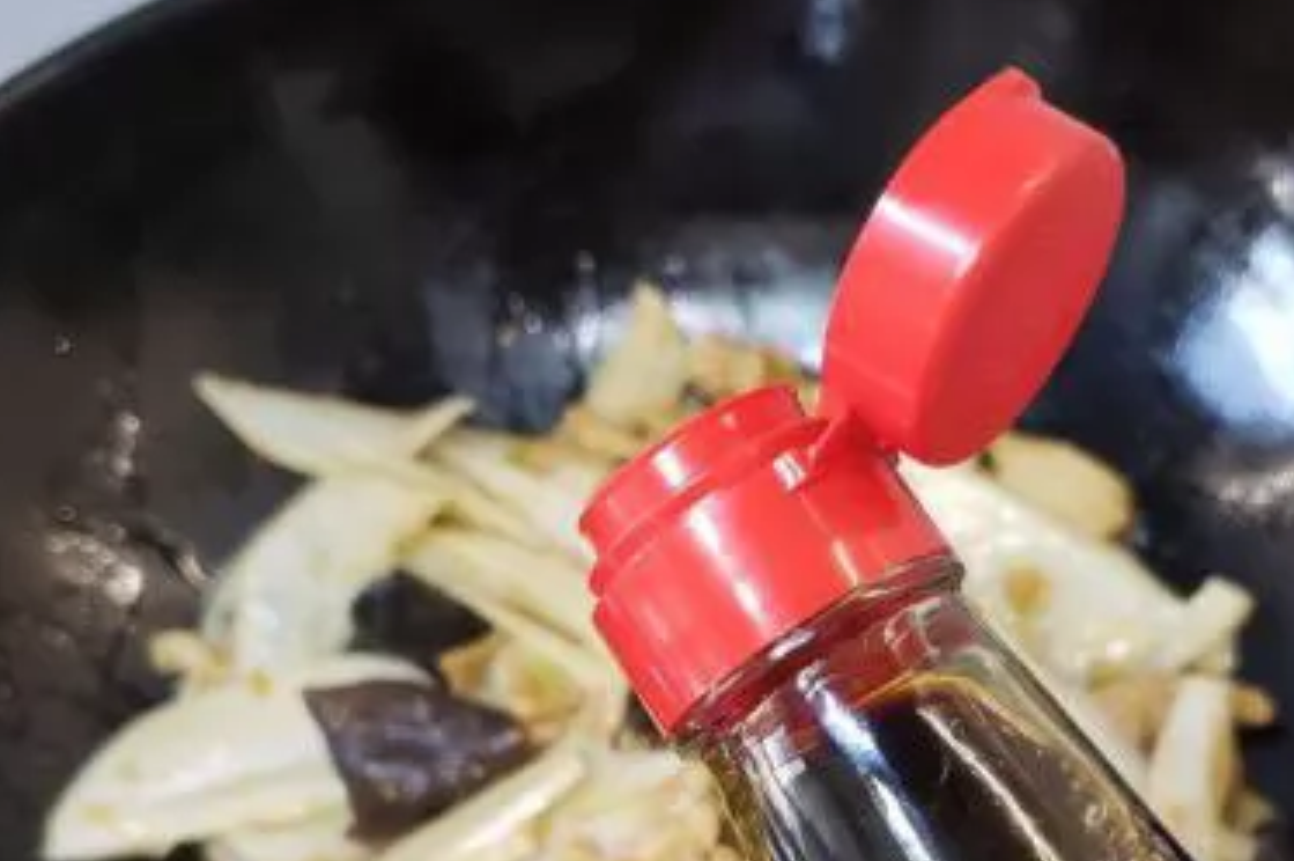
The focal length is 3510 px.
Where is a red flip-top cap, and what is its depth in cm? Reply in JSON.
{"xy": [882, 394], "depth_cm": 28.7}
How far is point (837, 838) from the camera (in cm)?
30.2
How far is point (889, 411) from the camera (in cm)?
28.7
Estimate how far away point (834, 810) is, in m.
0.302
